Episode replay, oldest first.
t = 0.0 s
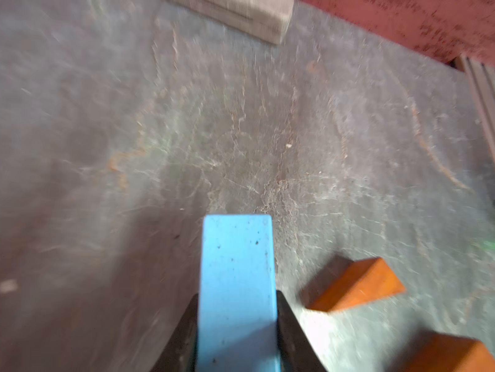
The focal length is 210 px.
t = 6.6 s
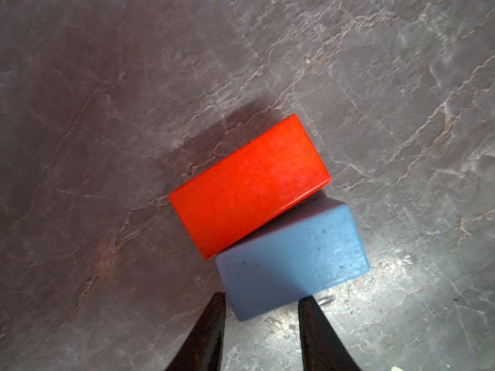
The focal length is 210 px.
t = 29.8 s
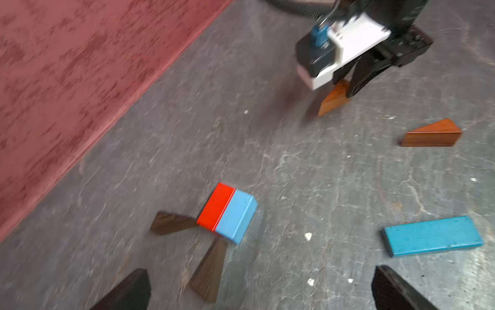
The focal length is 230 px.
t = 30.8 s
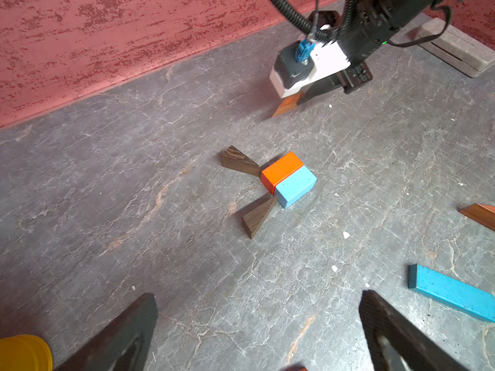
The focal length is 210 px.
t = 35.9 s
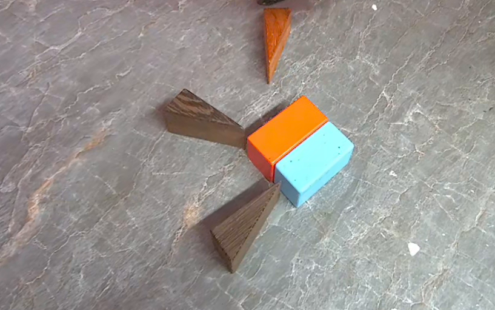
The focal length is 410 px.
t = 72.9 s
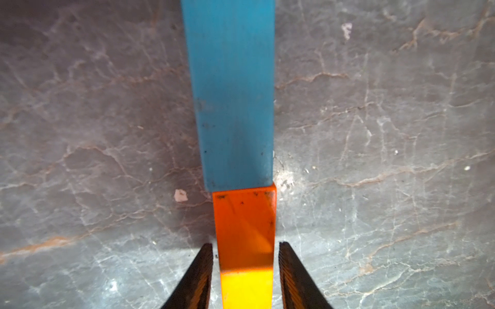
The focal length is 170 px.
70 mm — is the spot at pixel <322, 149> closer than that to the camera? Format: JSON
{"value": false}
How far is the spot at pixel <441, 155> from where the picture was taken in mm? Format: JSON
{"value_mm": 100}
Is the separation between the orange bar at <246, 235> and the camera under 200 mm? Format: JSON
{"value": true}
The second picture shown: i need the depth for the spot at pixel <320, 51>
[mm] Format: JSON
{"value_mm": 105}
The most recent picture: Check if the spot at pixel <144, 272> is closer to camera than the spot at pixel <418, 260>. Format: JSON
{"value": true}
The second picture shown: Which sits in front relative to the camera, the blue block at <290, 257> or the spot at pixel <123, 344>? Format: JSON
{"value": "blue block at <290, 257>"}
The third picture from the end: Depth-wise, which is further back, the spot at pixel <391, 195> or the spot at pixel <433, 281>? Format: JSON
{"value": "spot at pixel <391, 195>"}
